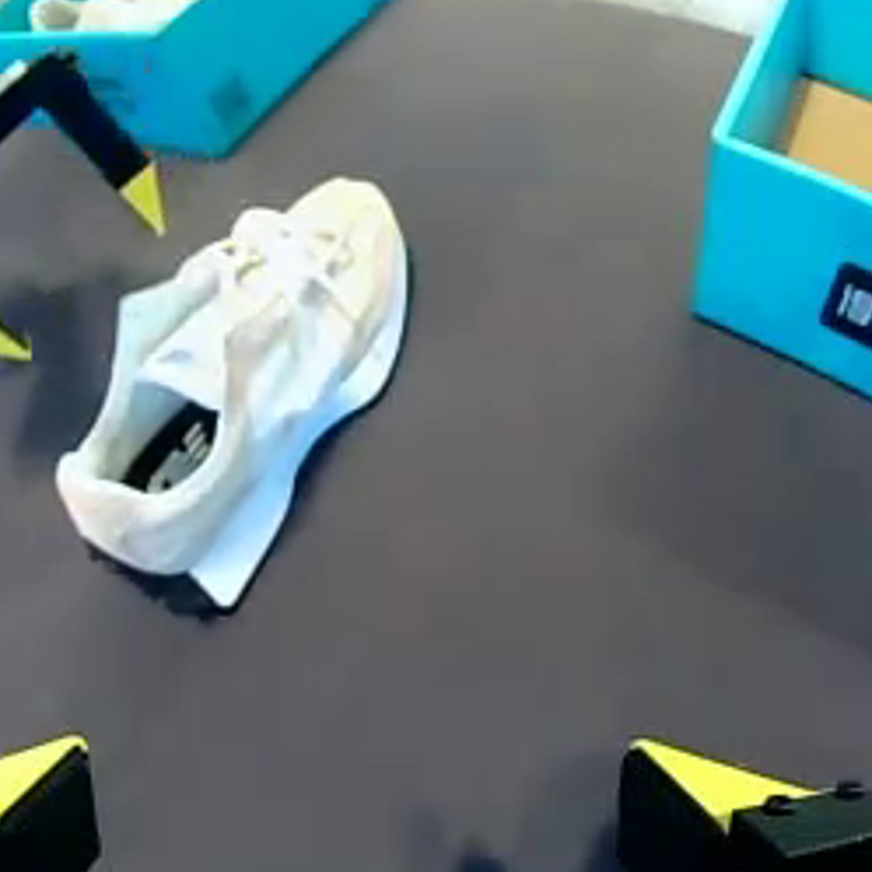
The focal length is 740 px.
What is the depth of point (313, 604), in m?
0.407
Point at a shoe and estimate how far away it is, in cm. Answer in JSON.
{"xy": [246, 358], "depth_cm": 36.1}
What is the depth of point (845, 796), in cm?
7.3
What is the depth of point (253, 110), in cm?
58.6
